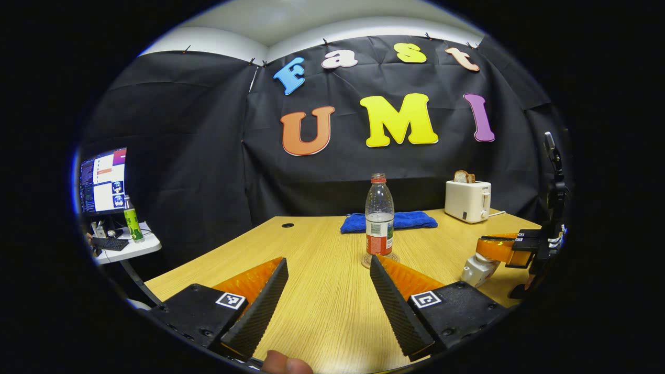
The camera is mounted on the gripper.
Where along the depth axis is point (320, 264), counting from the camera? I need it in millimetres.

334 mm.

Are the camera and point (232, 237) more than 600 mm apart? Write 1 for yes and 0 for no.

1

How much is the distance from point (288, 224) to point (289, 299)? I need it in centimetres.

45.5 cm.

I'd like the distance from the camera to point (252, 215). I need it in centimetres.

83.1 cm.

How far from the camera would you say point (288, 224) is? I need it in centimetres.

65.2 cm.

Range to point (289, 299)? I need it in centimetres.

21.2 cm.

